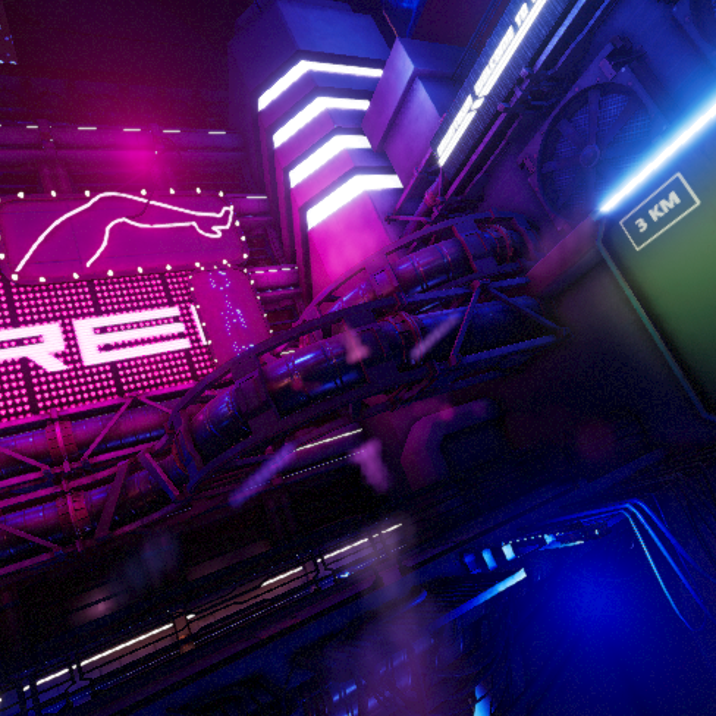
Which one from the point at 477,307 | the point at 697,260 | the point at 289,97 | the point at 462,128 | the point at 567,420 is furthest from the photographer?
the point at 289,97

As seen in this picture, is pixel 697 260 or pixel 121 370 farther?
pixel 121 370

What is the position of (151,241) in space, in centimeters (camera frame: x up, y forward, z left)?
(520, 2194, 937)

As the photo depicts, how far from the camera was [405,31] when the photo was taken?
3084 centimetres

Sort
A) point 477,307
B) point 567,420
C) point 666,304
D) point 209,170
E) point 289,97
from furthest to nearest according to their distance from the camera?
point 209,170 > point 289,97 > point 567,420 > point 477,307 > point 666,304

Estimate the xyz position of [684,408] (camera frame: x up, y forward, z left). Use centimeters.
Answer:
(-126, 1117, -785)

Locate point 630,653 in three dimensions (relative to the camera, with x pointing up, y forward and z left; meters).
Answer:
(-9.00, 13.49, -8.27)

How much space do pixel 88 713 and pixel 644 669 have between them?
1462 cm

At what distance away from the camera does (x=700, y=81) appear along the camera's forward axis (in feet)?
41.3

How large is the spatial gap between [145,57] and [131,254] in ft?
147

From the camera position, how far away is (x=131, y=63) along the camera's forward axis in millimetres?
53785

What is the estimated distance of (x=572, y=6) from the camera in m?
13.4

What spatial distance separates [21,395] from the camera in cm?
1705

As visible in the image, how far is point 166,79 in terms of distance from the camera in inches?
1378

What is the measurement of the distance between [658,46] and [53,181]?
25.0m

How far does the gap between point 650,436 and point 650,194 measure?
5.90 metres

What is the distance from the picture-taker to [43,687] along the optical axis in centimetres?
1396

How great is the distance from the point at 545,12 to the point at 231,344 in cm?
1566

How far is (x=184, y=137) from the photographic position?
26.7 meters

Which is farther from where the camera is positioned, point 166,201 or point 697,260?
point 166,201

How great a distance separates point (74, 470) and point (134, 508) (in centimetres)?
253

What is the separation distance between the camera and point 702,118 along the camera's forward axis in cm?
902

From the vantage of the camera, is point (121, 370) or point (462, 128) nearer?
point (462, 128)
